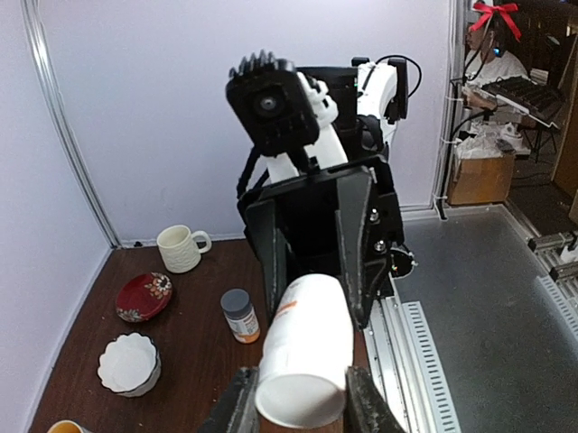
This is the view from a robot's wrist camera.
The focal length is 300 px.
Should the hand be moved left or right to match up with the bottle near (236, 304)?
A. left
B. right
A

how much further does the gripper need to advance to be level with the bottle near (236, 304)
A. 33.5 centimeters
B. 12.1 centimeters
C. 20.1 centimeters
A

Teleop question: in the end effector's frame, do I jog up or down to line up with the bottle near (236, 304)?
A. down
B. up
A

